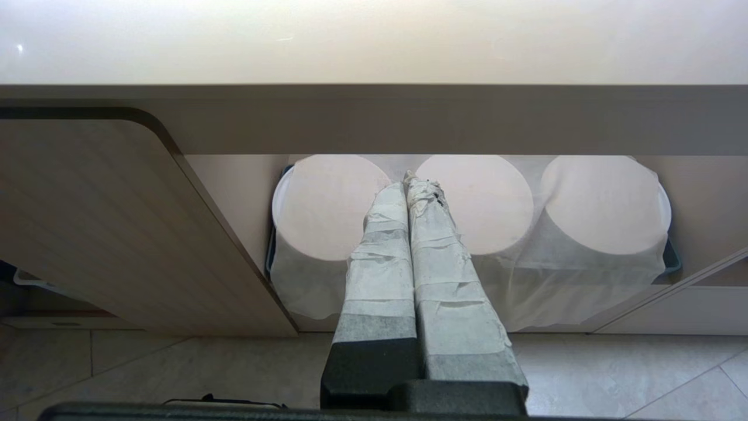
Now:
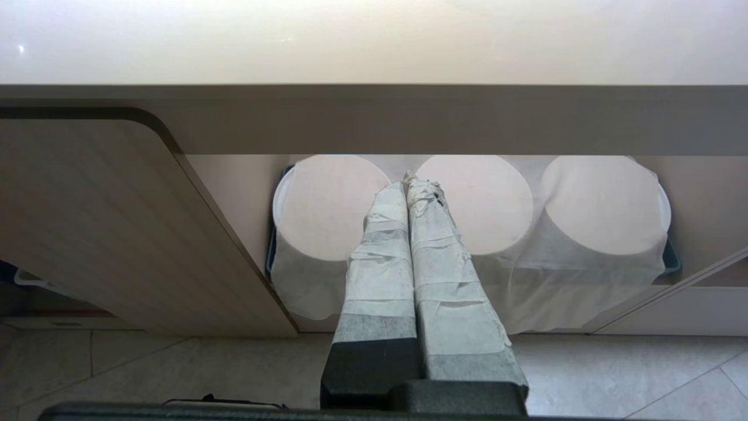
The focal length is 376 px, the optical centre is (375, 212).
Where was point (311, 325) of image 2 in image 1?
[311, 325]
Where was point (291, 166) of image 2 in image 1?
[290, 166]
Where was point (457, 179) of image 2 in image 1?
[458, 178]
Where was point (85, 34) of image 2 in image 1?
[83, 33]
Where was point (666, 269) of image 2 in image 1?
[666, 268]
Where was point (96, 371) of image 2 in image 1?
[95, 370]
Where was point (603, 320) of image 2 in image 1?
[604, 319]
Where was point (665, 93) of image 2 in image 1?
[666, 93]
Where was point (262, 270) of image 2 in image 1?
[261, 270]
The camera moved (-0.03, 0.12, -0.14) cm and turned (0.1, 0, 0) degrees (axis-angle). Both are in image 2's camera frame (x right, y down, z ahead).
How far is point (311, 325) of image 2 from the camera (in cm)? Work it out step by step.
In image 1: (311, 325)
Lens distortion: small
With the camera's turn undone = (311, 325) rotated by (-0.1, 0, 0) degrees = (311, 326)
Parallax in y = 326 - 325 = 1 px, too small to triangulate
Depth: about 99.0 cm
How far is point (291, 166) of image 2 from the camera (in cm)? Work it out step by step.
In image 1: (290, 166)
Lens distortion: small
With the camera's turn undone = (290, 166) rotated by (-0.1, 0, 0) degrees = (290, 167)
Parallax in x = 290 - 291 = -1 px, too small to triangulate
Depth: about 79.7 cm
